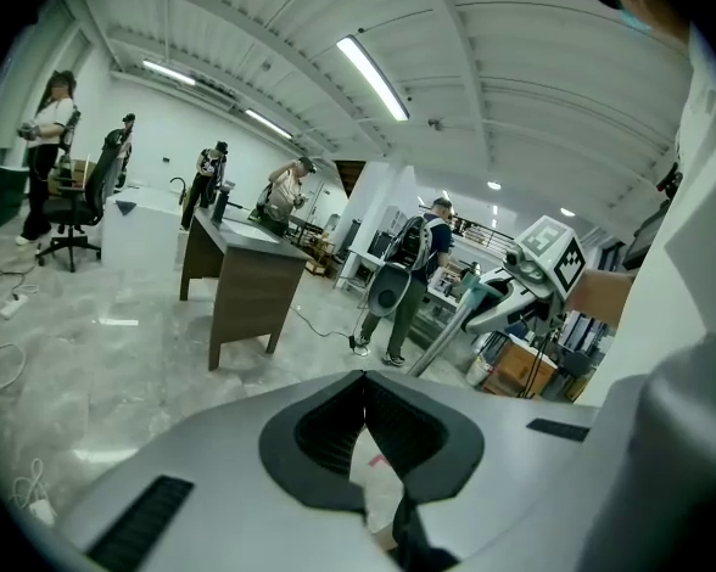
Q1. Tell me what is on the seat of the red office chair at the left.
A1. The office chair is black, not red.

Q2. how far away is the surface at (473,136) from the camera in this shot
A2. 5.8ft

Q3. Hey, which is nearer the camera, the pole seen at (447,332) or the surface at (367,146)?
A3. the pole seen at (447,332)

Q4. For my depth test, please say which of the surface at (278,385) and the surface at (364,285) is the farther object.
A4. the surface at (364,285)

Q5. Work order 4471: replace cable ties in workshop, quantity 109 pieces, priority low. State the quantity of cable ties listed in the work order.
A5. 109 pieces.

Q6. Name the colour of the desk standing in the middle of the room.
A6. Brown.

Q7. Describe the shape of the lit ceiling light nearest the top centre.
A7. It is a long, narrow rectangular strip.

